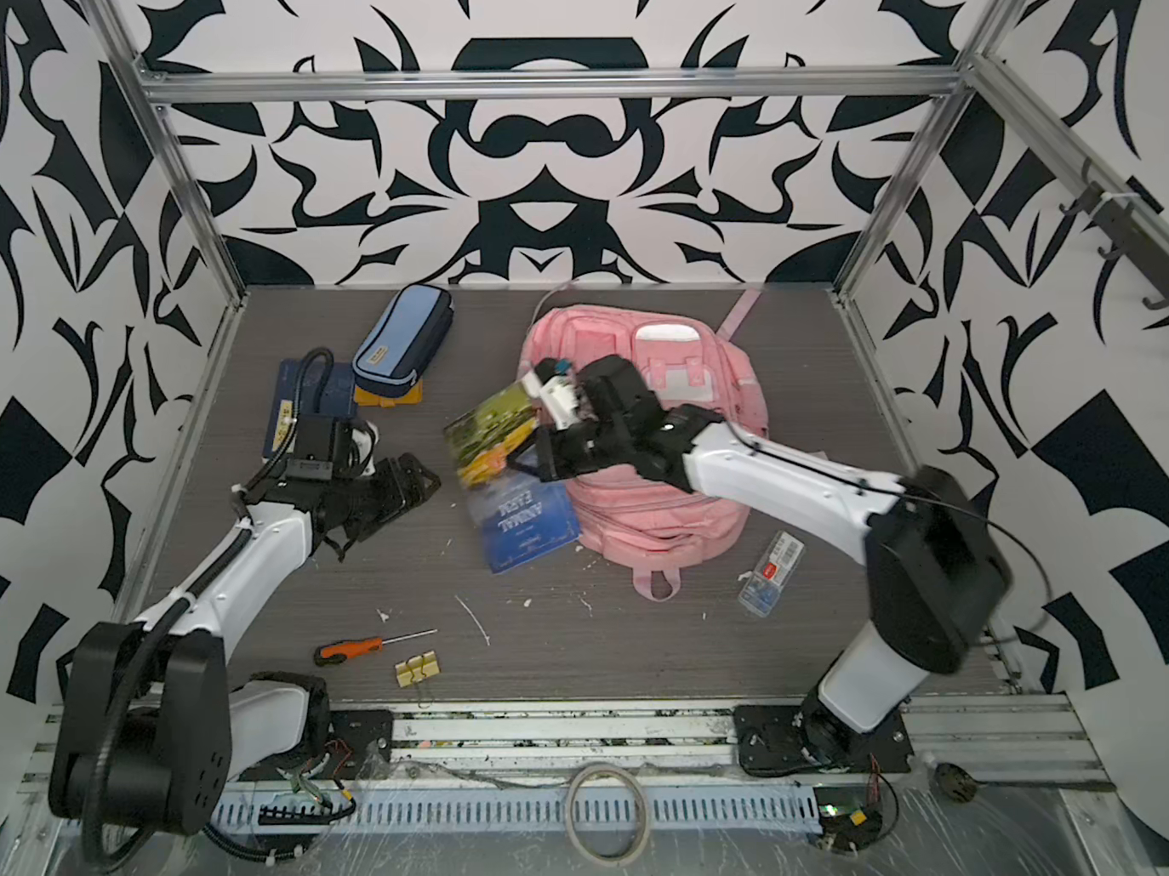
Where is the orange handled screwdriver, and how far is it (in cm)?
(328, 654), 80.3 cm
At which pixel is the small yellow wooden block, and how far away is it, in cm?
(410, 671), 78.6 cm
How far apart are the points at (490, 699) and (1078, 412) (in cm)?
78.7
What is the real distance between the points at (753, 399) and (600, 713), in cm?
52.5
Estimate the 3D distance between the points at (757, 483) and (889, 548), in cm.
12.6
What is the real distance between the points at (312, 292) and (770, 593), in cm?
95.2
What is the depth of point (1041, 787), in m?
0.73
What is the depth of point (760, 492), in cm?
56.7
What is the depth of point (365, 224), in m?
1.18
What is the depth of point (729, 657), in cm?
82.5
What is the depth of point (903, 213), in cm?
111.9
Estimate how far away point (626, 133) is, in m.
1.05
